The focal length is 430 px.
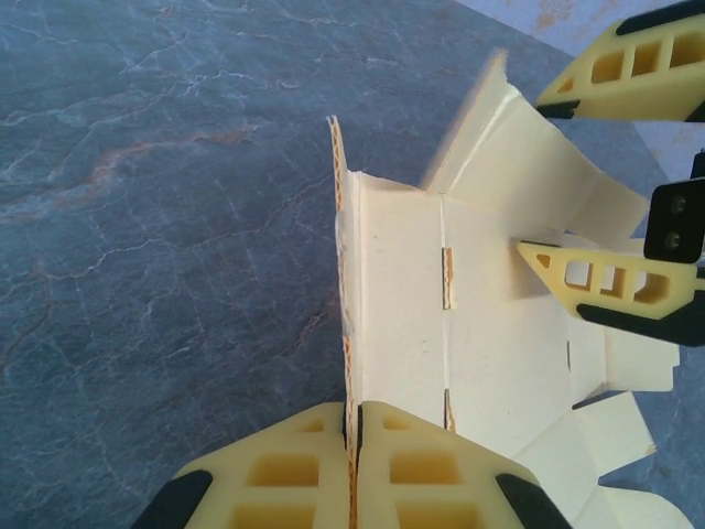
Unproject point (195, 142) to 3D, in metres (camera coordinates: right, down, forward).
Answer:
(-0.072, -0.059, 0.206)

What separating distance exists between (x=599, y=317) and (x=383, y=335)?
8.9 cm

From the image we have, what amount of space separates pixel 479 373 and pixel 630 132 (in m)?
0.579

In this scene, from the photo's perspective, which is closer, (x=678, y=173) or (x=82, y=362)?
(x=82, y=362)

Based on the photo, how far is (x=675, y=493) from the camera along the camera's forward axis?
10.36 inches

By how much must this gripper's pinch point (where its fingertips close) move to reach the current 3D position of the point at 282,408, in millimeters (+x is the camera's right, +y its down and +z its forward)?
(-26, 21, 74)

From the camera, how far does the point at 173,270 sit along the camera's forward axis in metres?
0.171

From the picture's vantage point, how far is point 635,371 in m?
0.267

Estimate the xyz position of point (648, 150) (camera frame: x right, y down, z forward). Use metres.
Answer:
(0.406, -0.155, 0.579)

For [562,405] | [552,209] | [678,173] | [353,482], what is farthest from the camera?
[678,173]

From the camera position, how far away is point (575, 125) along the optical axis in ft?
1.577

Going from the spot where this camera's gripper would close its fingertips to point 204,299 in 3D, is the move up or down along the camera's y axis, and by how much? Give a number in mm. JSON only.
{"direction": "up", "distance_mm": 21}

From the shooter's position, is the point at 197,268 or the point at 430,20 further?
the point at 430,20

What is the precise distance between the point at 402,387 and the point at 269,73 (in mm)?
211

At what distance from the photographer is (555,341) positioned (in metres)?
0.211

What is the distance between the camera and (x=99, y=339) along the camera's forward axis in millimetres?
147

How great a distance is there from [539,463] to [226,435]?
13.5cm

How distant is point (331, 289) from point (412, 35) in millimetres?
283

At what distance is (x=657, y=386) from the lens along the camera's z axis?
0.263 metres

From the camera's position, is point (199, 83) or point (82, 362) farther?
point (199, 83)

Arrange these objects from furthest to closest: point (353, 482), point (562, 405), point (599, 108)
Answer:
point (562, 405) → point (599, 108) → point (353, 482)

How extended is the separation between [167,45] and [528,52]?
1.474 ft

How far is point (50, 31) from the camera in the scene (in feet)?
0.638

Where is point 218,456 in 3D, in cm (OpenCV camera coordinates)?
(-2.0, 3.0, 6.7)

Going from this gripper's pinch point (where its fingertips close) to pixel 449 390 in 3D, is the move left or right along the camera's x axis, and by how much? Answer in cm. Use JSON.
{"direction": "right", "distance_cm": 3.2}

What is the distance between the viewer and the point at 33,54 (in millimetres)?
185

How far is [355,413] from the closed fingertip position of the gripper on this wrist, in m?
0.013
